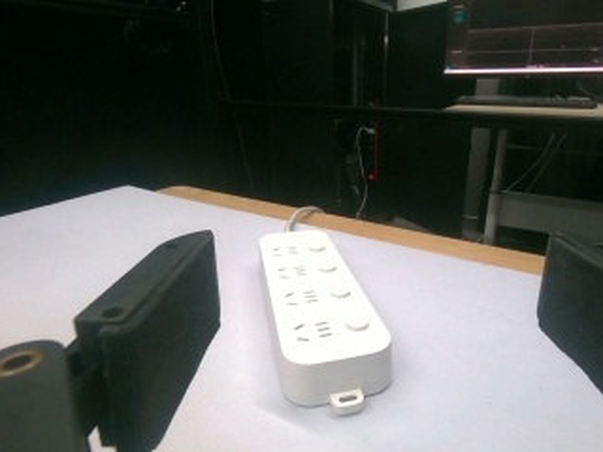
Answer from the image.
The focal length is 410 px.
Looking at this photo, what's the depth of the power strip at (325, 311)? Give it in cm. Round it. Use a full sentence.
The power strip at (325, 311) has a depth from the camera of 30 cm.
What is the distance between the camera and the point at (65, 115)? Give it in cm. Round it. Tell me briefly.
The point at (65, 115) sits 123 cm from the camera.
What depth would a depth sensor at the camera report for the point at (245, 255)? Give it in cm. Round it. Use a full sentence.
The picture puts the point at (245, 255) at a depth of 45 cm.
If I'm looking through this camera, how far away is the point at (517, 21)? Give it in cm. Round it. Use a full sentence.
Relative to the camera, the point at (517, 21) sits at a depth of 140 cm.
